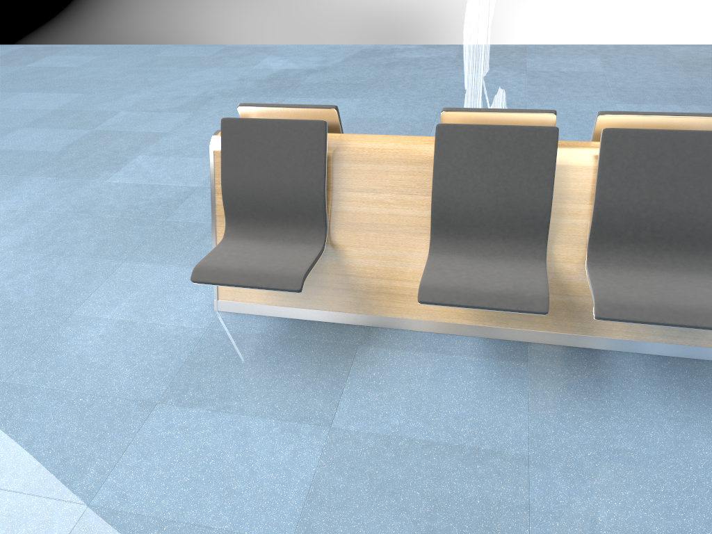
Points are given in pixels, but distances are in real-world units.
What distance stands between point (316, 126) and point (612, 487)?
180 cm

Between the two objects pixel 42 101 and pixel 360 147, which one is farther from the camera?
pixel 42 101

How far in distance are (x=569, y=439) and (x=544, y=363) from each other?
41 cm

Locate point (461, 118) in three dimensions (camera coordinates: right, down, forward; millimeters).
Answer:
(464, -654, 2716)

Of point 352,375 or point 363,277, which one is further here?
point 363,277

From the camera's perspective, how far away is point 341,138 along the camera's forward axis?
2.77 meters

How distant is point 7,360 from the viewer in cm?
281

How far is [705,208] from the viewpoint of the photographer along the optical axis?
2.38m

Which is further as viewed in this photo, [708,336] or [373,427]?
[708,336]

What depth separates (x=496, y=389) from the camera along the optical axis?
250 cm

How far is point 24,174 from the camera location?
15.3 feet

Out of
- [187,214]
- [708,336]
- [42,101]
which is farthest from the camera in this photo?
[42,101]

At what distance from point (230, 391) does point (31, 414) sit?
0.81 metres

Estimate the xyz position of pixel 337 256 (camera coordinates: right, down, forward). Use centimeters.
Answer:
(-9, -5, 285)

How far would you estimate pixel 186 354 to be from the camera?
110 inches

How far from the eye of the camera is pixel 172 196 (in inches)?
165

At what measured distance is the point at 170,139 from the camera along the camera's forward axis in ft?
16.8

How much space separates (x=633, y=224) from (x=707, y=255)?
1.03 ft

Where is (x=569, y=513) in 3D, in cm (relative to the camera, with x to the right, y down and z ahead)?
(69, 80, 201)

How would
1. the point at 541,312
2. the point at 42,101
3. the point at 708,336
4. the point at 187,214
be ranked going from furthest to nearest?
the point at 42,101
the point at 187,214
the point at 708,336
the point at 541,312

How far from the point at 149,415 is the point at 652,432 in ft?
6.34

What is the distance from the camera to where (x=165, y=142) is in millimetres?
5046

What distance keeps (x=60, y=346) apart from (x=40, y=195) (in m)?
1.86
